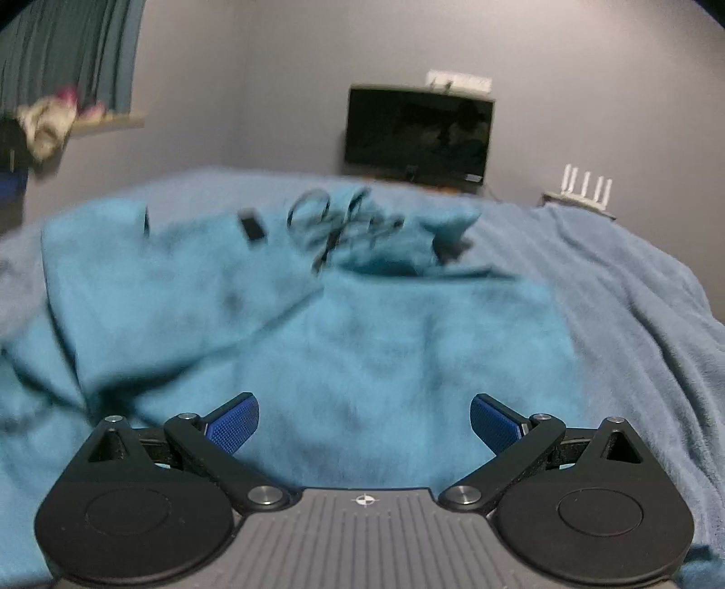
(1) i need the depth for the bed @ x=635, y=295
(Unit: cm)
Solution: Depth: 41.8 cm.
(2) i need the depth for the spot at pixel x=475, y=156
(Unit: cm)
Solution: Depth: 150.5 cm.
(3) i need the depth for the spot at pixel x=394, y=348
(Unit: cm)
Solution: Depth: 30.1 cm.
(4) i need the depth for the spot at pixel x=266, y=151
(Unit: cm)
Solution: Depth: 199.9 cm.
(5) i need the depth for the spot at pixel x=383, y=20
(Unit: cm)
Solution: Depth: 140.9 cm.
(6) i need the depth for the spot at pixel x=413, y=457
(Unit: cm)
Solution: Depth: 18.9 cm.
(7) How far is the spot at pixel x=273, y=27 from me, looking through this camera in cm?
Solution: About 159.8 cm.
